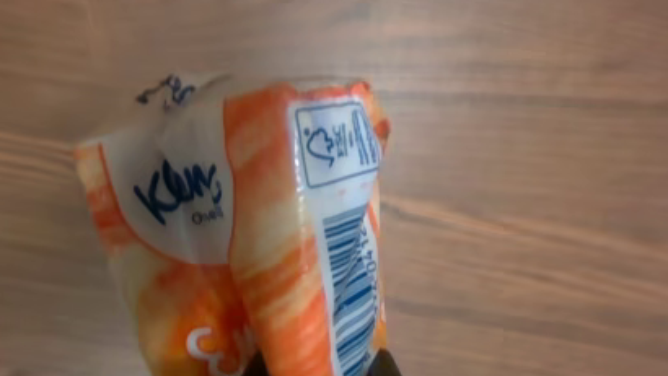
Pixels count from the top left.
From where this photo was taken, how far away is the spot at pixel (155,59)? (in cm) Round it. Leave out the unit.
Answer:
34
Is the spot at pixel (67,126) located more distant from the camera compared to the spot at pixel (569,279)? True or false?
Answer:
false
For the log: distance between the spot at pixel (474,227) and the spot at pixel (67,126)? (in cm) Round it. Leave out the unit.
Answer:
29
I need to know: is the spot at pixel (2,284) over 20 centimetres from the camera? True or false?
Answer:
true
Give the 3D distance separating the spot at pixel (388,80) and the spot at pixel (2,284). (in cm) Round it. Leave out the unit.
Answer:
29
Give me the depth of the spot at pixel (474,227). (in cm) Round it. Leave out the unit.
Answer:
38
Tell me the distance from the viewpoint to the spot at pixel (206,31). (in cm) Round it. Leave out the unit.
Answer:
34
